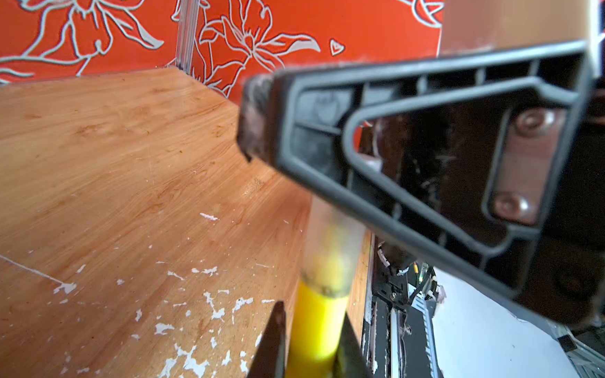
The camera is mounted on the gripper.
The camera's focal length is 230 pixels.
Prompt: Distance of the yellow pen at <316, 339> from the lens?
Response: 2.5 inches

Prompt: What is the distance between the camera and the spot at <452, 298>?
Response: 19.7 inches

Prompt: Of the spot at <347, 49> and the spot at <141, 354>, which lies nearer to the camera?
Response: The spot at <141, 354>

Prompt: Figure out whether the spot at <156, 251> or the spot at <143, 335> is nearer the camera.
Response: The spot at <143, 335>

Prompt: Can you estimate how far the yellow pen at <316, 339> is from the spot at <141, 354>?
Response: 10.7 inches

